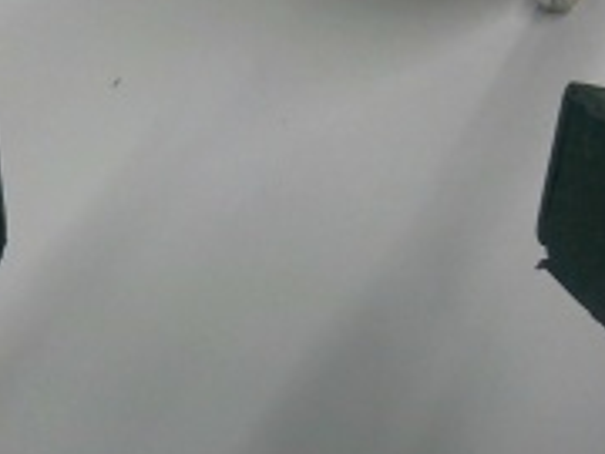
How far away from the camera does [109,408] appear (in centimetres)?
14.9

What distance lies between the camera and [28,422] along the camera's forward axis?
149 millimetres

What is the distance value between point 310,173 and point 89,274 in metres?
0.06

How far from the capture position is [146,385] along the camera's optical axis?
0.15m

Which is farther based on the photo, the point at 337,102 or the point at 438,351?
the point at 337,102

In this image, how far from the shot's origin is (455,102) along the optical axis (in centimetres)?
18.0

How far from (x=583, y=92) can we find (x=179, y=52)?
124 millimetres

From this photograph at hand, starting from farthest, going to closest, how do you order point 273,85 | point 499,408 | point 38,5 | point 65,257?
1. point 38,5
2. point 273,85
3. point 65,257
4. point 499,408

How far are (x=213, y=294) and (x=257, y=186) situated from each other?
2.9 centimetres

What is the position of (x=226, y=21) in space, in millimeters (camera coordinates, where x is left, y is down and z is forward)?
(21, -58, 200)

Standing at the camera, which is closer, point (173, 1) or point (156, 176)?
point (156, 176)

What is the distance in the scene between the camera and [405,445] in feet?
0.47

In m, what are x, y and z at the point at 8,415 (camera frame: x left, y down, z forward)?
(0.061, 0.039, 0.150)

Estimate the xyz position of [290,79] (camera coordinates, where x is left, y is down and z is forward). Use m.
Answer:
(0.003, -0.039, 0.188)

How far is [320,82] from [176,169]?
0.143 ft

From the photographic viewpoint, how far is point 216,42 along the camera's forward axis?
0.20m

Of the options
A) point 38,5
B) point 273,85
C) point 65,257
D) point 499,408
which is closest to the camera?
point 499,408

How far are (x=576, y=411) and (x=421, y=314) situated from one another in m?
0.03

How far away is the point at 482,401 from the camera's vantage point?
0.14 m

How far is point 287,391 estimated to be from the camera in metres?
0.15

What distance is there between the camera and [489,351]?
0.15 meters

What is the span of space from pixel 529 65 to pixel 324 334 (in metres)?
0.09

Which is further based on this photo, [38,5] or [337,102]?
[38,5]
